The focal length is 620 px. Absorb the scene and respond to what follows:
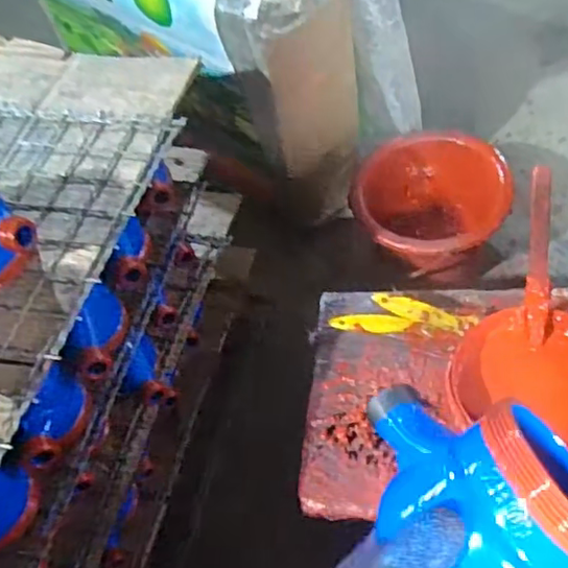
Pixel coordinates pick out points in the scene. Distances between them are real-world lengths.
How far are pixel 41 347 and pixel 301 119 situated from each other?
1.658ft

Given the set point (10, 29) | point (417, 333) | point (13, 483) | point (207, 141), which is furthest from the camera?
point (10, 29)

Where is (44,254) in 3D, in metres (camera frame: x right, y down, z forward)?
(-0.195, -0.021, 0.571)

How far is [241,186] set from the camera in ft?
3.326

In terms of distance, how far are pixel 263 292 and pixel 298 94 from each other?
14.12 inches

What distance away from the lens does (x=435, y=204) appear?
977 millimetres

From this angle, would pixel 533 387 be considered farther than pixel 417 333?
No

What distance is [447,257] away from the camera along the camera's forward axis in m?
0.798

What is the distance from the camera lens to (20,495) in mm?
516

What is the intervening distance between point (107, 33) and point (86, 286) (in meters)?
0.639

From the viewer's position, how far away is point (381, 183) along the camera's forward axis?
0.898m

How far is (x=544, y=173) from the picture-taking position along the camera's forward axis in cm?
46.8

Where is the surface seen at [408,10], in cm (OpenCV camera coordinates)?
(24.7, -52.0, 124.3)

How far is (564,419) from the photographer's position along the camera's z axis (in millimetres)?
499

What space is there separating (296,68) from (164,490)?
52.8 cm

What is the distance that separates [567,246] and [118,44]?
75.2 centimetres

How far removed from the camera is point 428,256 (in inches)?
31.34

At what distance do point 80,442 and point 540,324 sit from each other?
40.7 centimetres

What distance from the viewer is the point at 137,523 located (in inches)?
27.10

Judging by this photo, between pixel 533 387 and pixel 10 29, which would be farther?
pixel 10 29

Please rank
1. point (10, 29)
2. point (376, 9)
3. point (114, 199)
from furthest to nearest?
point (10, 29) → point (376, 9) → point (114, 199)

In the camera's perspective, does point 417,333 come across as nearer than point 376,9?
Yes

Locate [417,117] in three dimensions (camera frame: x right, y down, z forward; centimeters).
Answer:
(20.2, -24.5, 94.1)
